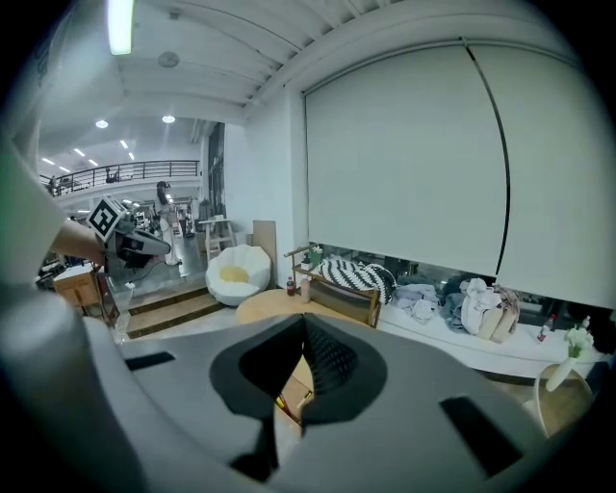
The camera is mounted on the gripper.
Check if the table near (258, 306) is closer to camera than point (386, 303). No
Seen from the camera, which is farther off, point (193, 313) or point (414, 222)? point (193, 313)
I'm checking: point (423, 272) further than 0.7 m from the camera? Yes
Can you tell how far point (344, 154) is from the camera in m? 1.200
Along the viewing direction, how far away is point (316, 128) in m? 1.343
From this vantage point, how far off is point (367, 320) in m? 0.838
